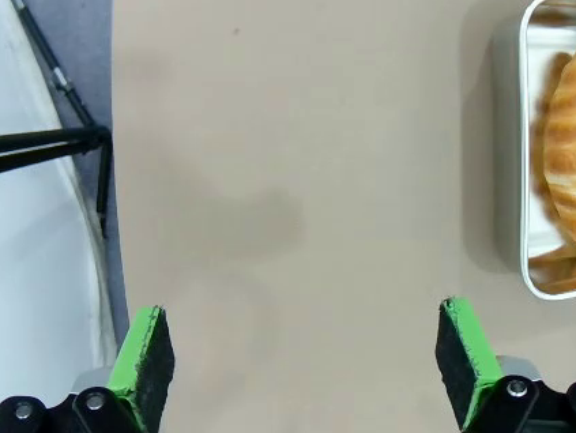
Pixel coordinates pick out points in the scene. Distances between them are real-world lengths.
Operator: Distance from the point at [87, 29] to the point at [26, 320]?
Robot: 65.2 cm
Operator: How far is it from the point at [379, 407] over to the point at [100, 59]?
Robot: 98.5 cm
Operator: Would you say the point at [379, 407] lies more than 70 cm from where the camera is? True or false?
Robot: false
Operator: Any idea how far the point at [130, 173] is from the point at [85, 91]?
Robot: 88.1 cm
